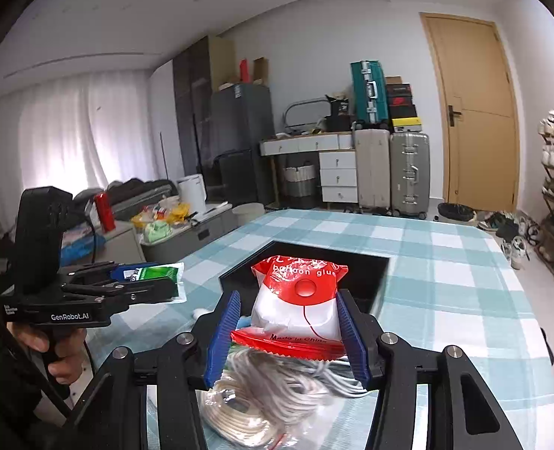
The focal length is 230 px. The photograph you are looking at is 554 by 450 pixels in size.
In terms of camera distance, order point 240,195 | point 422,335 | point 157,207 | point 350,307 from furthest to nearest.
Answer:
1. point 240,195
2. point 157,207
3. point 422,335
4. point 350,307

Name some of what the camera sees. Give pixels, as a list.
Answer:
- green packet [155,272]

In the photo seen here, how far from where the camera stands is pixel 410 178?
164.8cm

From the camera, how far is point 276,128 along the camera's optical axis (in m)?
2.635

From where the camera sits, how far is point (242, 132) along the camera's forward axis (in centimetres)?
235.6

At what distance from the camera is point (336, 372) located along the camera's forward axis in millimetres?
193

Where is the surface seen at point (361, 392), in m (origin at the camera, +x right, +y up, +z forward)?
(0.078, -0.158, 0.165)

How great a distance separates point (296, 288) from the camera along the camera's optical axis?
0.116 metres

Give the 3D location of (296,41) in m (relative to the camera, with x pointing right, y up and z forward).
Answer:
(0.203, 2.183, 2.075)

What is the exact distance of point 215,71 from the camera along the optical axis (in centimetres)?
232.3

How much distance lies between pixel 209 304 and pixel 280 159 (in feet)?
7.742

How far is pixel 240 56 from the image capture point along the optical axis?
2486mm

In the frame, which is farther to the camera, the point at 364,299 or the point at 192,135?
the point at 192,135

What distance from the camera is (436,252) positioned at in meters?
0.381

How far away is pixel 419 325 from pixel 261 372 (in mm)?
203

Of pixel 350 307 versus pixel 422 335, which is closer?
pixel 350 307

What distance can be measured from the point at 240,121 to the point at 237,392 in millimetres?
2535

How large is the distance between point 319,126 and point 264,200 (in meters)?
1.017
